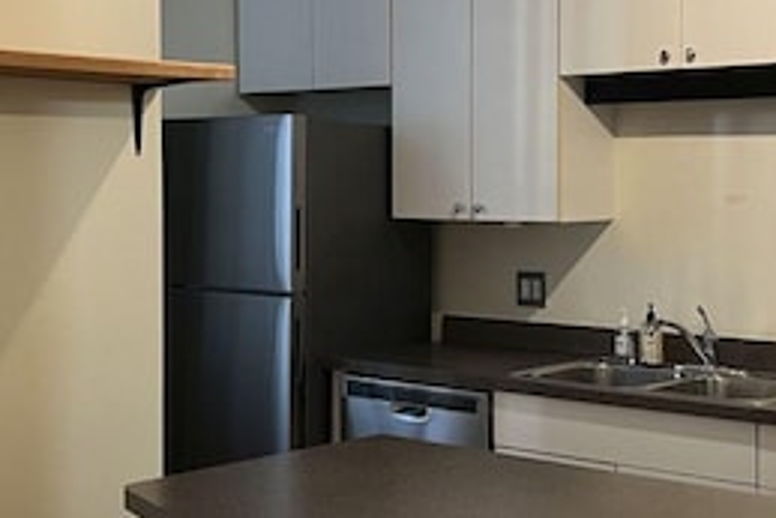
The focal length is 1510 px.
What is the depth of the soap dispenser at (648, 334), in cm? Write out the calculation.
Opposite edges: (649, 303), (651, 366)
Physical span ~ 19.0 cm
Span in the image = sqrt((651 - 649)**2 + (366 - 303)**2) = 63 px
Distance = focal length * physical span / span in the image = 1510 * 19.0 / 63 = 455.4 cm
